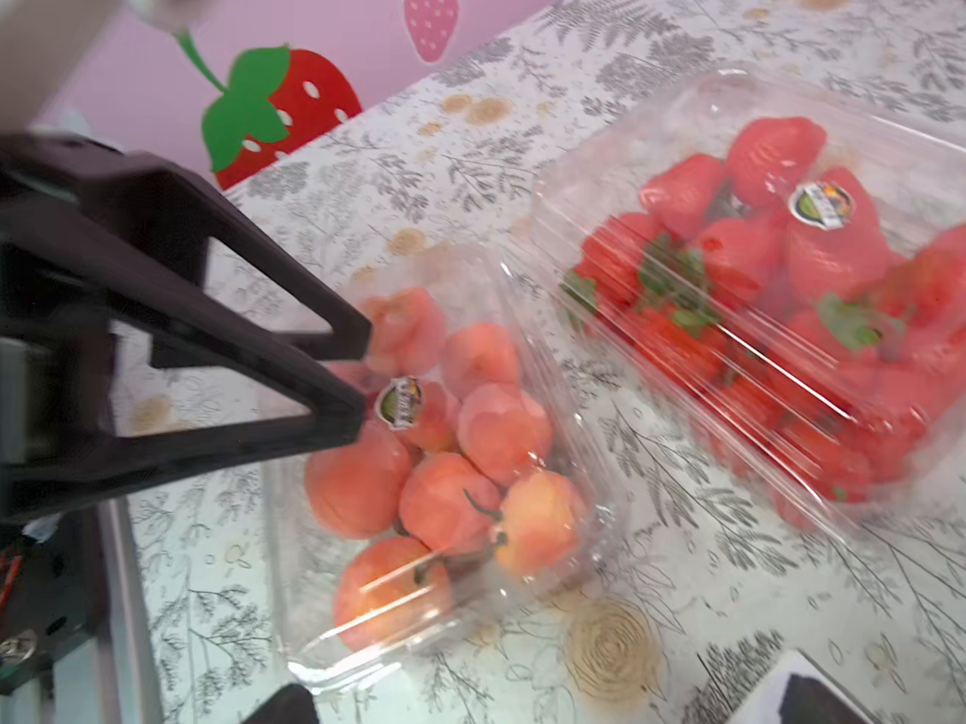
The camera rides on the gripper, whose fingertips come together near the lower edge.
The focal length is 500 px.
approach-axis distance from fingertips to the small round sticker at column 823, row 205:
14.0 centimeters
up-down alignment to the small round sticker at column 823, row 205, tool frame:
Up: 7.5 centimeters
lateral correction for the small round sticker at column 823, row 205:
Right
